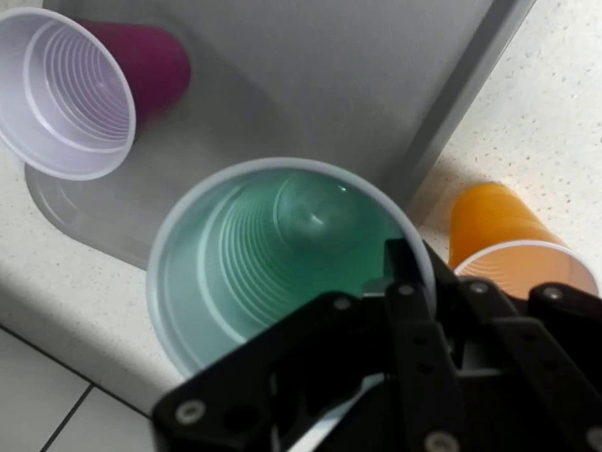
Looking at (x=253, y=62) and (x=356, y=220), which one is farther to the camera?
(x=253, y=62)

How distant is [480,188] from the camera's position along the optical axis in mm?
345

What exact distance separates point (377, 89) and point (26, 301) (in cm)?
43.2

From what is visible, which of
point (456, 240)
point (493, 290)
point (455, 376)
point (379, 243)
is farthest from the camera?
point (456, 240)

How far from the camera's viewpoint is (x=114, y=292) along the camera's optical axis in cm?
47.9

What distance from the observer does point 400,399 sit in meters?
0.079

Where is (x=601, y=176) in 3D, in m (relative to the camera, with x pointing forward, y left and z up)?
(0.330, -0.223, 0.037)

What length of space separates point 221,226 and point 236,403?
110 mm

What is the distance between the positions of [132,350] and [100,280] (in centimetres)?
9.1

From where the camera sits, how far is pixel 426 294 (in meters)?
0.130

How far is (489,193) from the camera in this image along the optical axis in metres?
0.329

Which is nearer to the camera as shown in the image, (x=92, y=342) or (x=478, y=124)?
(x=478, y=124)

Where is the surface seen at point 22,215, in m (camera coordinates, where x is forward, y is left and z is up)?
(0.456, 0.266, 0.010)

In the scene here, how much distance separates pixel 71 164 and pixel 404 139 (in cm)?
22.7

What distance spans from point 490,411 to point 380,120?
28.3cm

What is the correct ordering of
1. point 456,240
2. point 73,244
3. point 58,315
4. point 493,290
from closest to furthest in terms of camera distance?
1. point 493,290
2. point 456,240
3. point 73,244
4. point 58,315

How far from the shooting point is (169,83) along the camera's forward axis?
12.25 inches

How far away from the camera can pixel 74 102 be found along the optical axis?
302 millimetres

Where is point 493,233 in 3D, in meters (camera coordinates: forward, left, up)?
(0.264, -0.113, -0.005)

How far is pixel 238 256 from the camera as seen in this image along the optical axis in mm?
206

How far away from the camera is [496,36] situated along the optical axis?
30.1cm

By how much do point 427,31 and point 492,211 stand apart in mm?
130

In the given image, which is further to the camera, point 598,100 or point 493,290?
point 598,100
